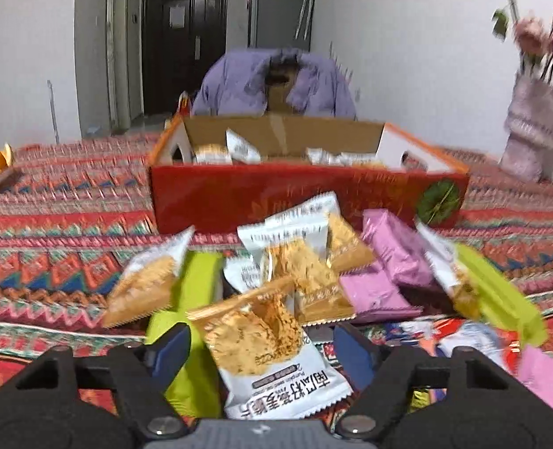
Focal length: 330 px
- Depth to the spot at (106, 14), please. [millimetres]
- It's 2559 mm away.
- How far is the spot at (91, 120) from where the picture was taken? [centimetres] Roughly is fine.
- 255 cm from the camera.
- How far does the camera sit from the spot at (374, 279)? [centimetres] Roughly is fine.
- The spot at (374, 279) sits about 23 cm away.
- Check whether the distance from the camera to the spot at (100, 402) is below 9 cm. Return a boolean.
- false
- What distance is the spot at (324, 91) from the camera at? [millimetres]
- 1162 mm.
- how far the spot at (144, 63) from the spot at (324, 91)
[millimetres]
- 3901 mm
